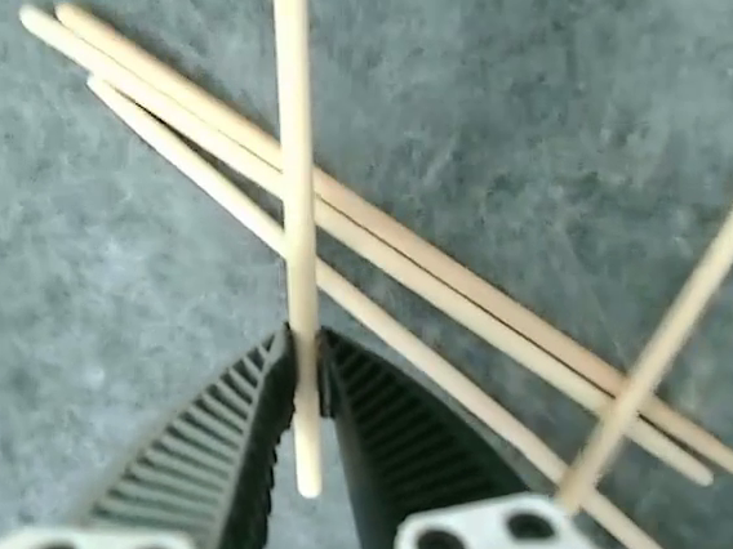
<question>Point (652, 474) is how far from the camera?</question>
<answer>14.2 cm.</answer>
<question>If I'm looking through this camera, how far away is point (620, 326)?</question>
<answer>13.9 cm.</answer>
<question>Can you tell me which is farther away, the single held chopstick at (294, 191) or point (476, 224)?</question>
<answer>Point (476, 224).</answer>
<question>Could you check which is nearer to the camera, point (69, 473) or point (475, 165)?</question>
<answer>Point (475, 165).</answer>
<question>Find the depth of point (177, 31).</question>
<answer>14.2 cm.</answer>
